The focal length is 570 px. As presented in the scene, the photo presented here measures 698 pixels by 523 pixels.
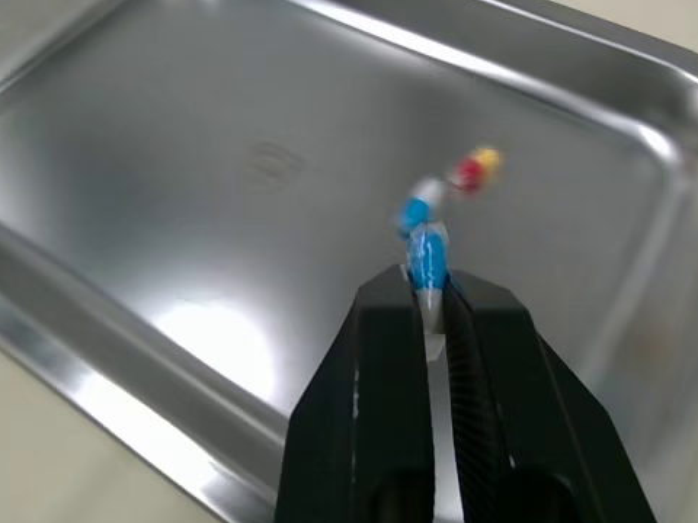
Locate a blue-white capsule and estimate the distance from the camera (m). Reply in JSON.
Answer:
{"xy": [426, 262], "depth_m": 0.103}

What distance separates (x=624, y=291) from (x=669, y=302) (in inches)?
0.65

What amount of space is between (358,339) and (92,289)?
0.467 ft

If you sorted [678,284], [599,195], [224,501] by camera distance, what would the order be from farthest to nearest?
[599,195], [678,284], [224,501]

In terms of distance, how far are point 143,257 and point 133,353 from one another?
0.038 m

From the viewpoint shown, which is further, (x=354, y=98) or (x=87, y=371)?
(x=354, y=98)

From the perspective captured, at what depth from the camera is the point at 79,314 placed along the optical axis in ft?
0.583

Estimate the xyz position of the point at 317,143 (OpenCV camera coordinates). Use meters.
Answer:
(-0.012, -0.045, 0.216)

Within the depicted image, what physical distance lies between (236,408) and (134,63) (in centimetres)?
16.0

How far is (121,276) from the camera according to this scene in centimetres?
19.2

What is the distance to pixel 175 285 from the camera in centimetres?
18.9

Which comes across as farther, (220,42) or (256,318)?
(220,42)

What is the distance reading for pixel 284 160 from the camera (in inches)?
8.38

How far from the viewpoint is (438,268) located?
102 mm

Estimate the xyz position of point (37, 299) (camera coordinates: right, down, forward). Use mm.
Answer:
(-94, 12, 176)

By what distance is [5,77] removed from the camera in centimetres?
24.2

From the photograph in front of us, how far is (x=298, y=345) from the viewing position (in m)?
0.175

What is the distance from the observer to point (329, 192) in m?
0.204
